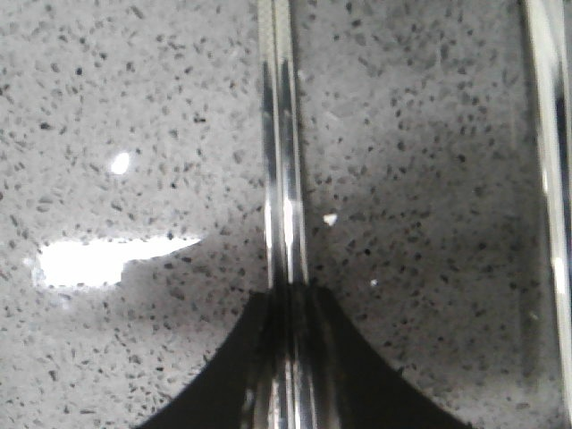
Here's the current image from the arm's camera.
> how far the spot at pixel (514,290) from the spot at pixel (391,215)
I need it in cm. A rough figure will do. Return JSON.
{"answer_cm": 4}
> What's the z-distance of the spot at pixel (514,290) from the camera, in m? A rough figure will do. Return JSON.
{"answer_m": 0.12}
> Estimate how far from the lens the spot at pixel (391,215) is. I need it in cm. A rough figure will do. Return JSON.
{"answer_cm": 12}
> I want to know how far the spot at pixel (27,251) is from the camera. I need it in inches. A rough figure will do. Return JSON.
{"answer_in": 5}
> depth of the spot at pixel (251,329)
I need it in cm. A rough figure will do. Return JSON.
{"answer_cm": 9}
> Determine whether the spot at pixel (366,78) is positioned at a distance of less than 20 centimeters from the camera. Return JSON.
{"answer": true}
